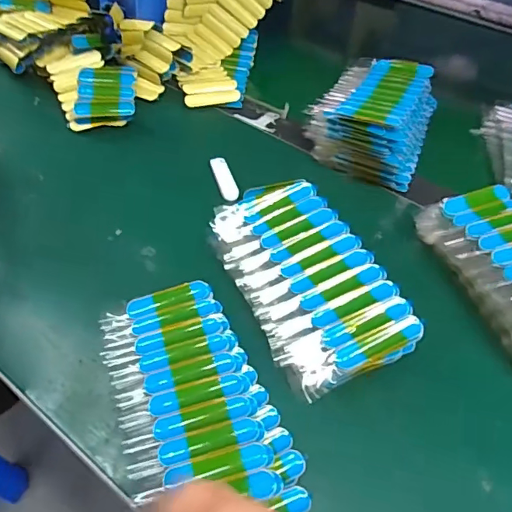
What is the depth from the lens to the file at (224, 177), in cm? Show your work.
Edges: (215, 157), (233, 202)
True size across the view ≈ 4.6 cm
Size in pixels = √((233 − 215)² + (202 − 157)²) = 48 px
Focal length ≈ 480 px
Depth = focal length × true size / size in pixels = 480 × 4.6 / 48 = 46.0 cm
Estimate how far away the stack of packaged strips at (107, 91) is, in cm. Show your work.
Edges: (71, 111), (135, 111)
True size across the view ≈ 7.0 cm
Size in pixels = 135 − 71 = 64 px
Depth = focal length × true size / size in pixels = 480 × 7.0 / 64 = 52.5 cm
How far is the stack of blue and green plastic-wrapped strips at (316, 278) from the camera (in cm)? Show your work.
Edges: (260, 187), (363, 373)
True size across the view ≈ 16.6 cm
Size in pixels = √((363 − 260)² + (373 − 187)²) = 213 px
Depth = focal length × true size / size in pixels = 480 × 16.6 / 213 = 37.4 cm
